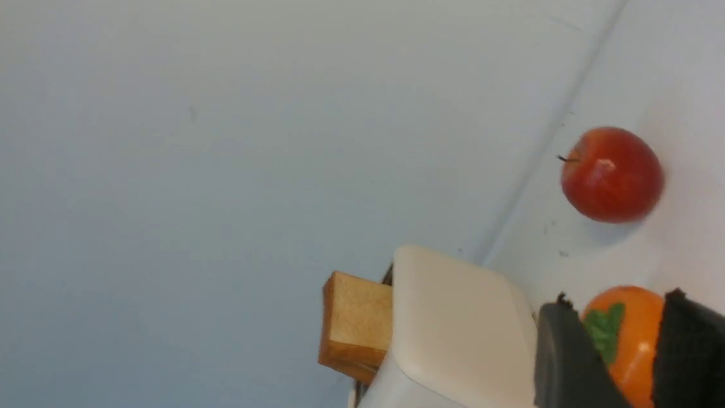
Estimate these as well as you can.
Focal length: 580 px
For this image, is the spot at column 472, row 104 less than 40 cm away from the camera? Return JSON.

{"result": false}

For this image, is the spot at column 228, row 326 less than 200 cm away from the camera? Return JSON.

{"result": true}

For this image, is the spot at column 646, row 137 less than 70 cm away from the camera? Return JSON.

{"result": true}

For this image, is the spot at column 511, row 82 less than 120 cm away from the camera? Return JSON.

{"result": true}

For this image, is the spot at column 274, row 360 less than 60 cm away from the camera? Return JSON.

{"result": false}

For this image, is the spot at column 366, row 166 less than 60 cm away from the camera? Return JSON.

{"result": false}

